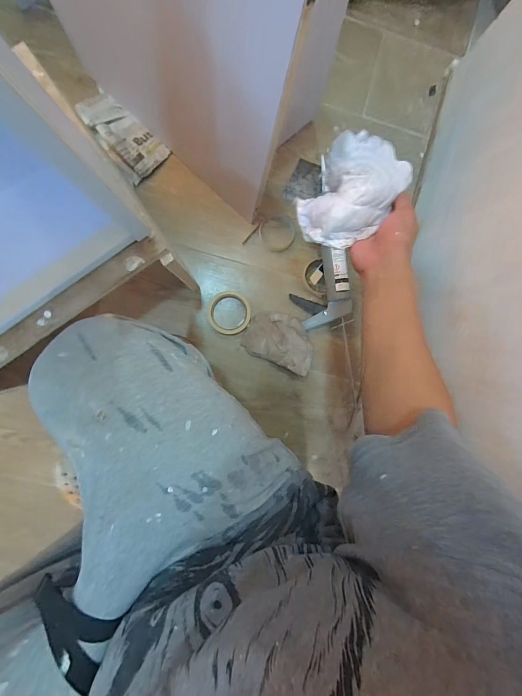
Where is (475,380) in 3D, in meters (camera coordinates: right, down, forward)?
(0.292, 0.044, 0.437)

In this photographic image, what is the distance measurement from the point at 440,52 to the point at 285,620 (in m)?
1.11

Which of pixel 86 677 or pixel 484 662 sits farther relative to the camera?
pixel 86 677

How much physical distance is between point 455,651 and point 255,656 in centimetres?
11.9

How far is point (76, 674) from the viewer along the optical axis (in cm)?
31.3

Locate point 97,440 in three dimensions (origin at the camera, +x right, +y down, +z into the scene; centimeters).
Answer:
(-14.3, 8.1, 28.2)

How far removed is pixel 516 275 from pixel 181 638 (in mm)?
553

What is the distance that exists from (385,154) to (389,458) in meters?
0.41

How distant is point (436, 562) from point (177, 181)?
0.80 meters

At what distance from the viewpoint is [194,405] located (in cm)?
32.3

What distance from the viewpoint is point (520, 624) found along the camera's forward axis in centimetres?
14.1

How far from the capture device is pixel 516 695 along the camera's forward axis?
124mm

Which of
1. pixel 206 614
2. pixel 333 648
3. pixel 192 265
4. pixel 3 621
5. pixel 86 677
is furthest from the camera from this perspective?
pixel 192 265

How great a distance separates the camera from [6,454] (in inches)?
29.60

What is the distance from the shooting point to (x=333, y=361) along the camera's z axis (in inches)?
30.21

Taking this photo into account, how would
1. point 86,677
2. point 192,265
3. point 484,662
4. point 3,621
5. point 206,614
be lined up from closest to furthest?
point 484,662, point 206,614, point 86,677, point 3,621, point 192,265

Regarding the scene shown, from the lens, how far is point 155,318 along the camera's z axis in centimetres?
76.0

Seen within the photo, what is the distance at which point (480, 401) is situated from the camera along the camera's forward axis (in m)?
0.41

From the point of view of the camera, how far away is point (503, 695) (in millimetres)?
126

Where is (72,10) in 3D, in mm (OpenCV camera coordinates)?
(-377, -674, 641)

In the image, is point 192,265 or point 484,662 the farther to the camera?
point 192,265

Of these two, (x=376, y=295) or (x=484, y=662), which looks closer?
(x=484, y=662)

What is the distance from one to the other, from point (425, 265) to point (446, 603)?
0.61 m
